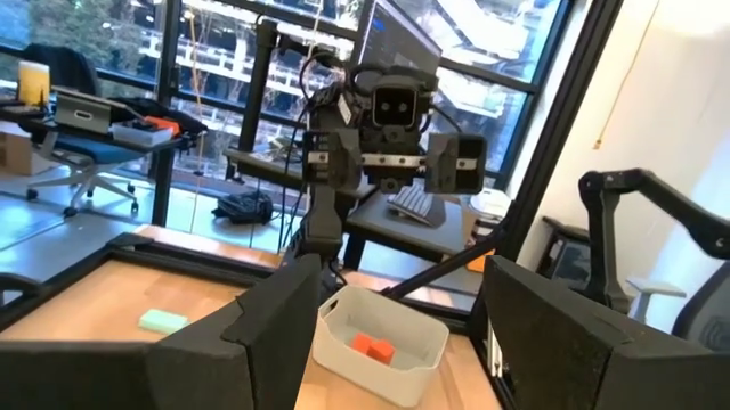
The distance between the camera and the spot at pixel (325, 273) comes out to 0.73 metres.
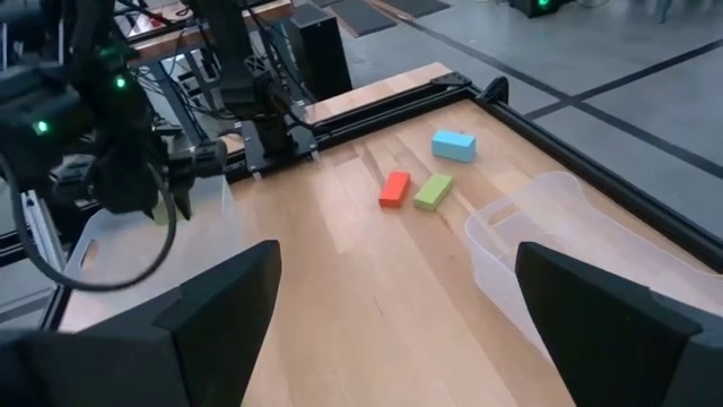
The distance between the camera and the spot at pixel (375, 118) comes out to 0.66 metres.
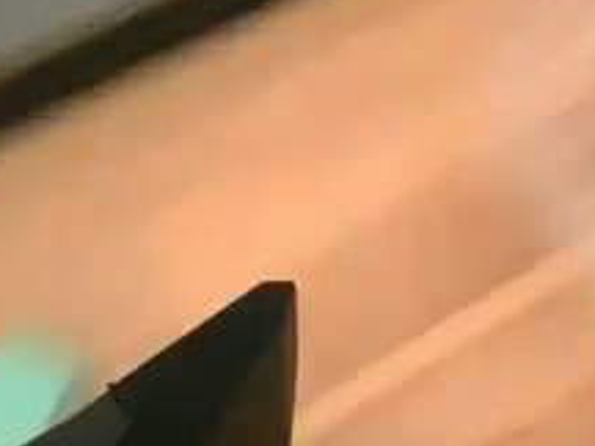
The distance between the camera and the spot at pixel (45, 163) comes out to 0.34 metres.
